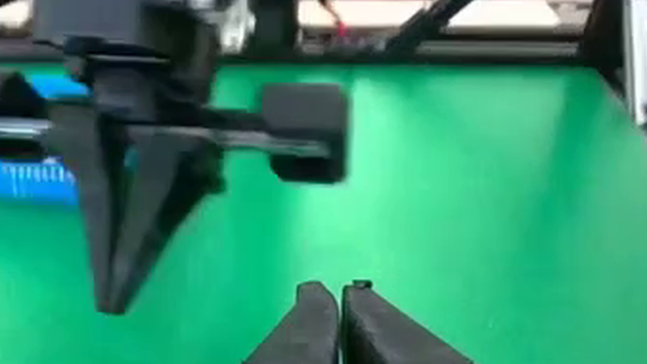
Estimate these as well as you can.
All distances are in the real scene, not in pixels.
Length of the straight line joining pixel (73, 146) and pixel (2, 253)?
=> Roughly 24.8 cm
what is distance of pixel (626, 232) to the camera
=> Roughly 49.1 cm
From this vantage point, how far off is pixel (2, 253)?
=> Roughly 44.3 cm
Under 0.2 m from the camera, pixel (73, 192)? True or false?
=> False
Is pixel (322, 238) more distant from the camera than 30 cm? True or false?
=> True
